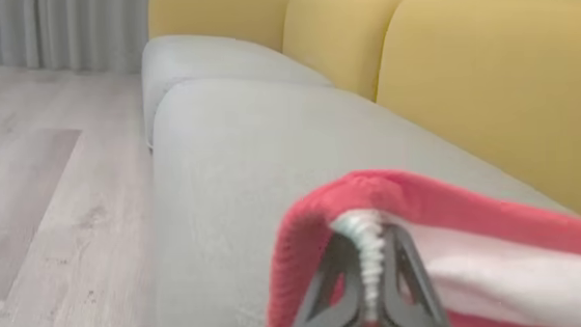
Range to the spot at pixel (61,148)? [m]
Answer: 1.86 metres.
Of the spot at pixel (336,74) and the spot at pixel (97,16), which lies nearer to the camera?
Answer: The spot at pixel (336,74).
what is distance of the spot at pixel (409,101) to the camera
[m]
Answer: 1.32 metres.
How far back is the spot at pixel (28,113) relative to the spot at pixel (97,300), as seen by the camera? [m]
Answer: 1.26 metres.
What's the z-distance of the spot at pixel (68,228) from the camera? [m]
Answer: 1.28 metres.
